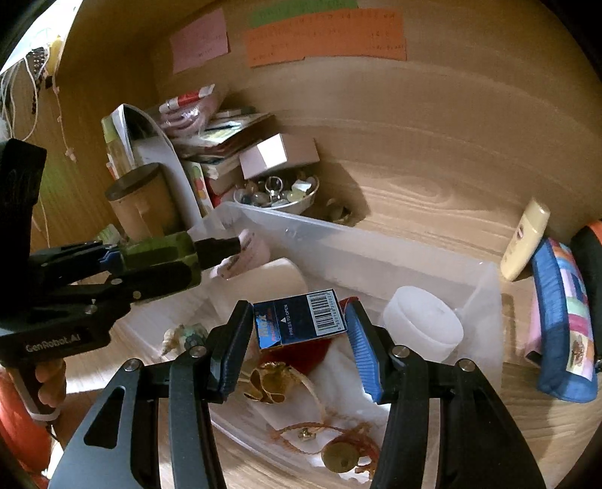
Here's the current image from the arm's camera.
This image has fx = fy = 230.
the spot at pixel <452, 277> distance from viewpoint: 15.1 cm
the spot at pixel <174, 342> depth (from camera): 18.1 cm
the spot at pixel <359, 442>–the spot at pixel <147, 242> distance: 17.6 cm
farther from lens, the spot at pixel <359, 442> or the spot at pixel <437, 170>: the spot at pixel <437, 170>
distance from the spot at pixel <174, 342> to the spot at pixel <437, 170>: 32.7 cm
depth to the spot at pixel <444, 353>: 12.2 cm
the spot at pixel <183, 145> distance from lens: 23.9 cm
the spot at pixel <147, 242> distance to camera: 13.4 cm
